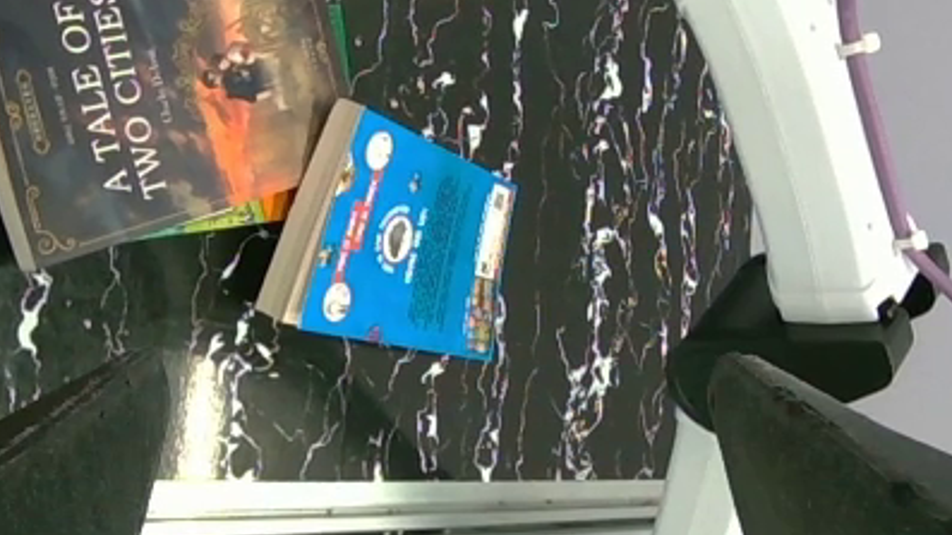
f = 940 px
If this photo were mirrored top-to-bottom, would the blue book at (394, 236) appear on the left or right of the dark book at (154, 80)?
right

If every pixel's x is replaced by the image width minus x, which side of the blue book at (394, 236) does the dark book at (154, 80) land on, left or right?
right

